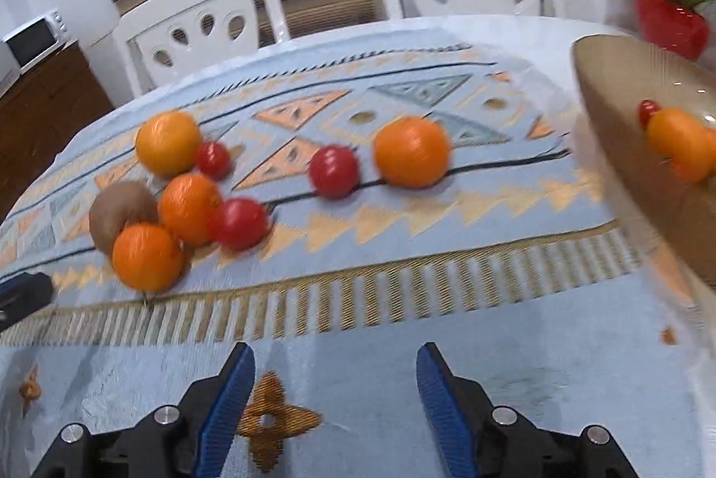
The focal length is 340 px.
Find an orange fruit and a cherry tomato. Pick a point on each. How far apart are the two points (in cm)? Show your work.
Orange fruit: at (410, 150), depth ≈ 16.4 cm
Cherry tomato: at (334, 170), depth ≈ 17.9 cm
Offset in the image plane ≈ 4.0 cm
Depth offset = 17.9 - 16.4 = 1.5 cm
Distance = √(offset in the image plane² + depth offset²) = √(4.0² + 1.5²) = 4.3 cm
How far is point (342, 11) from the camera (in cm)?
132.3
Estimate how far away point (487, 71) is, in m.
0.23
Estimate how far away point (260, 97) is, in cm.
28.0
